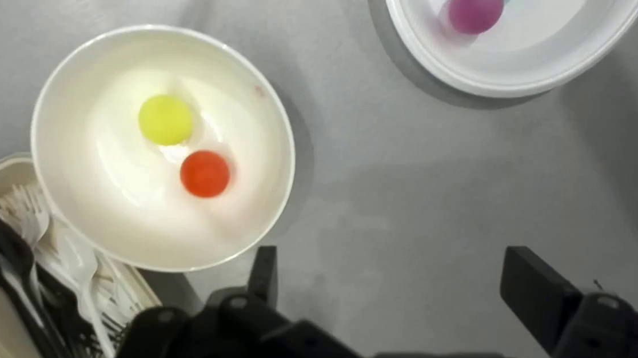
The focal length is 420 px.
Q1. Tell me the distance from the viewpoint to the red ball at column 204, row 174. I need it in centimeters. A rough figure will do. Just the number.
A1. 34

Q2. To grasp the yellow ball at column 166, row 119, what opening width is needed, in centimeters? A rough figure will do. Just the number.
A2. 4

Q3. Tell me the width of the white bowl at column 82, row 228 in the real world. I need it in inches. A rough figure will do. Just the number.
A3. 7

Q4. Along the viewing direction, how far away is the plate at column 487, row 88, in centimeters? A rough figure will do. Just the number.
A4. 34

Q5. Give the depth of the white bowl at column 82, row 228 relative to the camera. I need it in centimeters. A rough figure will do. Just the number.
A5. 31

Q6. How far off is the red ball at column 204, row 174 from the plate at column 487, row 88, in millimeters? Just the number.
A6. 242

